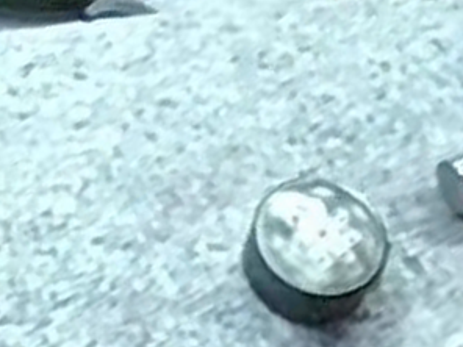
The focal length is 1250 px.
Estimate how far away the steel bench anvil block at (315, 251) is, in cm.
36.5
